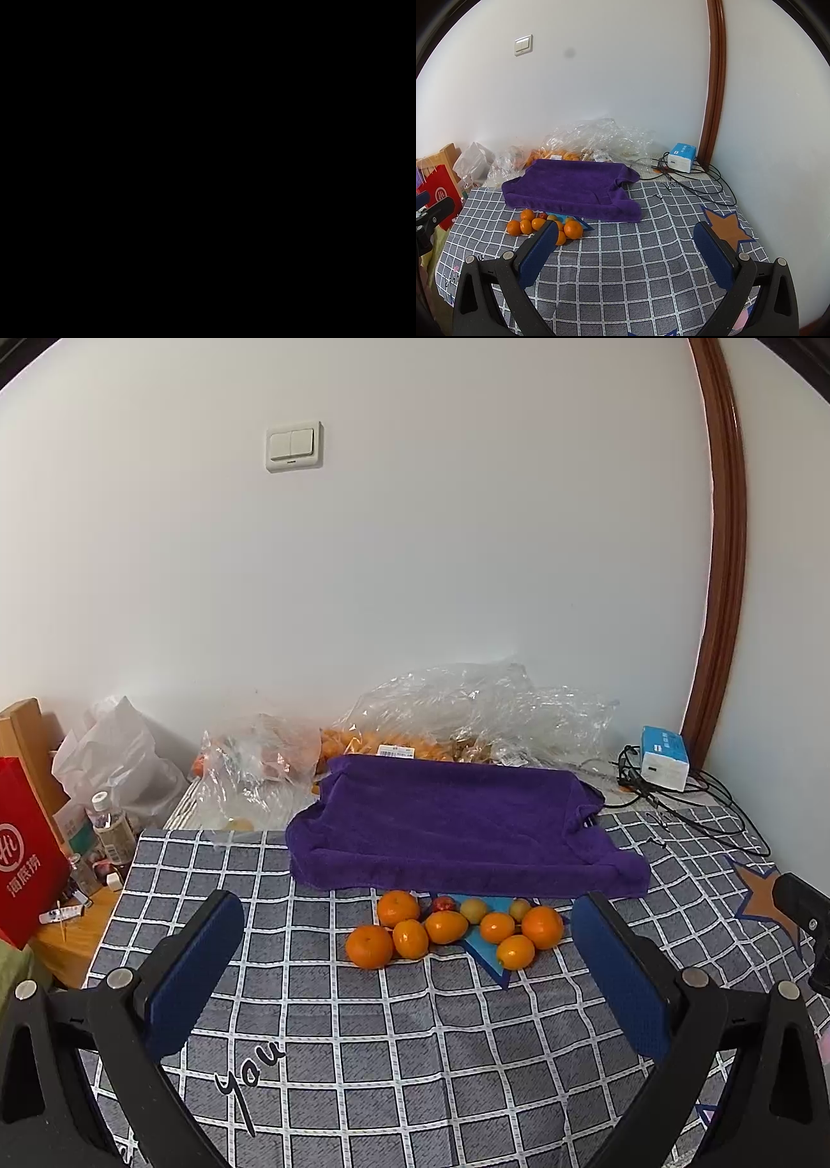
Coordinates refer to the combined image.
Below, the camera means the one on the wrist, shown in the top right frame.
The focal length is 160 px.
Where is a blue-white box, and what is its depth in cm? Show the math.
Location: (682, 157)
Edges: (668, 152), (693, 161)
Apparent span = √((693 − 668)² + (161 − 152)²) = 27 px
Physical span ≈ 9.4 cm
Depth = focal length × physical span / apparent span = 160 × 9.4 / 27 = 55.7 cm
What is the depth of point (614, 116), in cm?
60.5
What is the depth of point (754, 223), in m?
0.36
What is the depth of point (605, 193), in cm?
44.5
